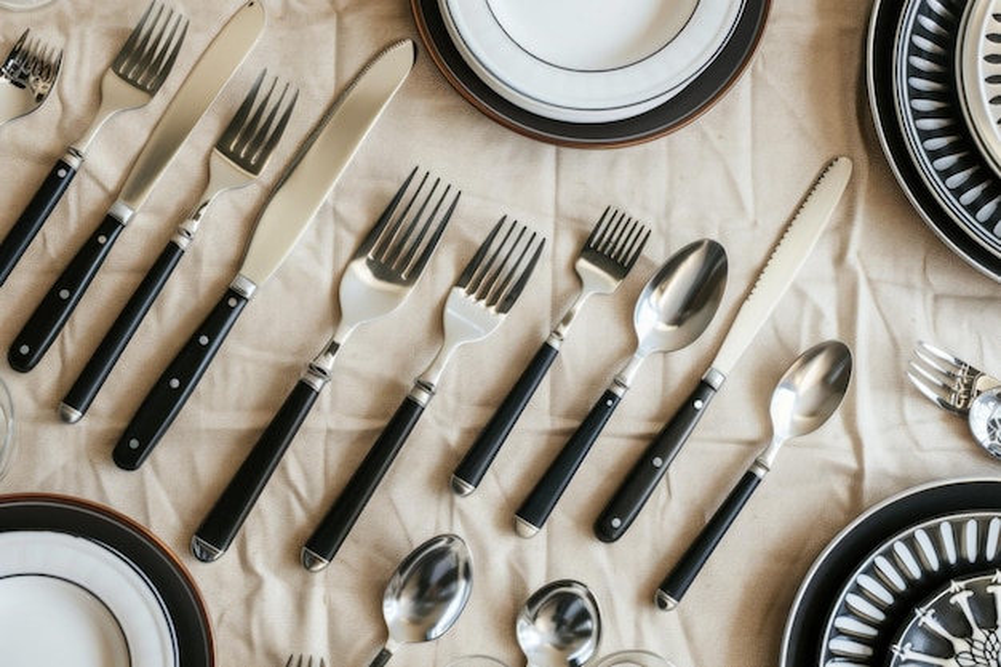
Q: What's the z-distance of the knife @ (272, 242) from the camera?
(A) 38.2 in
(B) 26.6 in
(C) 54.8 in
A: B
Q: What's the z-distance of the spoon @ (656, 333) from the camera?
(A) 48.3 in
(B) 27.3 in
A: B
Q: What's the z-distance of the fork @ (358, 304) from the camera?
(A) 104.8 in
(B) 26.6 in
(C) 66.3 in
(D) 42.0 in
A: B
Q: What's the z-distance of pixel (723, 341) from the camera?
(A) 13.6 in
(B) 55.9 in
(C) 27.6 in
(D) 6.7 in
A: C
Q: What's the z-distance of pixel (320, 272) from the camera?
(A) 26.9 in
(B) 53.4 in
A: A
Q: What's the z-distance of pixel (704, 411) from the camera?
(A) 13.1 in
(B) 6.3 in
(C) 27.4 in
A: C
